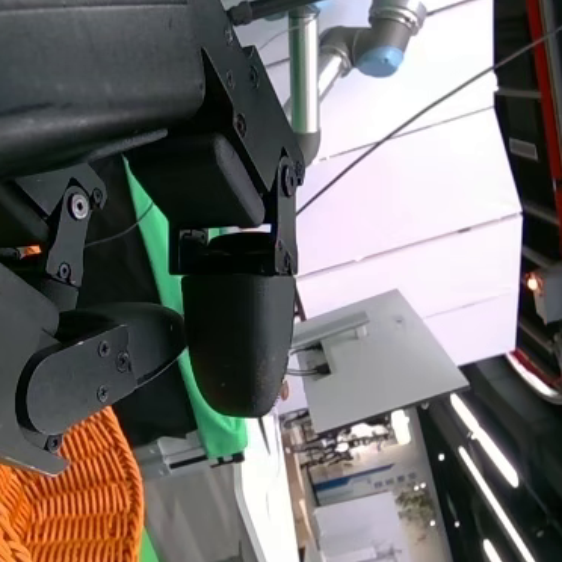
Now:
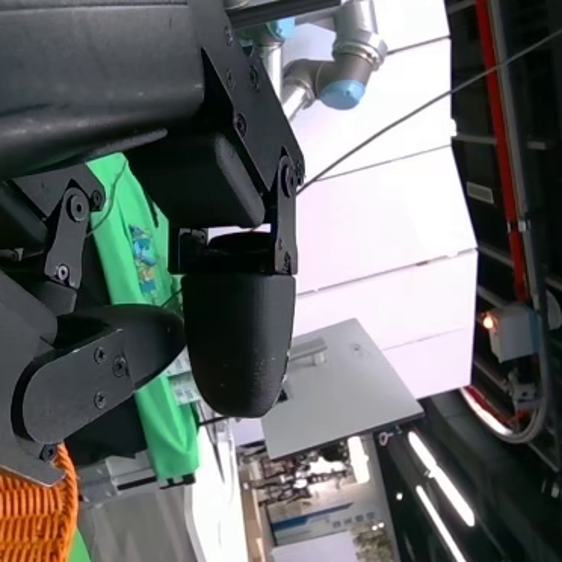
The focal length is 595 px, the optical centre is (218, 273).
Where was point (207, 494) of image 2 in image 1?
[255, 470]
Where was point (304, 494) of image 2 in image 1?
[345, 457]
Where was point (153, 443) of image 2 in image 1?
[203, 424]
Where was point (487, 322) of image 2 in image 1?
[531, 283]
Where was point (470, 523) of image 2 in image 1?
[514, 484]
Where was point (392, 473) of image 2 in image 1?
[433, 434]
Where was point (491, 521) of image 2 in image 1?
[536, 482]
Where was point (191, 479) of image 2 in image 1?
[240, 457]
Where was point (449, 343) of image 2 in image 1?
[493, 309]
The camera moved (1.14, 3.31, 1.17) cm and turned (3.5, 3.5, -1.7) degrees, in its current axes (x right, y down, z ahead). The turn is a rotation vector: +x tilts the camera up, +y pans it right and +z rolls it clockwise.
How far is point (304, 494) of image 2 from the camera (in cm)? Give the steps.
Same point in image 1: (345, 457)
Lens distortion: small
Without the rotation = (345, 457) rotated by (-3.5, -3.5, 1.7) degrees = (304, 499)
Disparity in y = 499 - 494 = 5 px, too small to triangulate
Depth ≈ 424.8 cm
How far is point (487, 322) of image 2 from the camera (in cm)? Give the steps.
Same point in image 1: (531, 283)
Lens distortion: small
Without the rotation = (531, 283) rotated by (-3.5, -3.5, 1.7) degrees = (486, 327)
Disparity in y = 327 - 322 = 5 px, too small to triangulate
Depth ≈ 418.3 cm
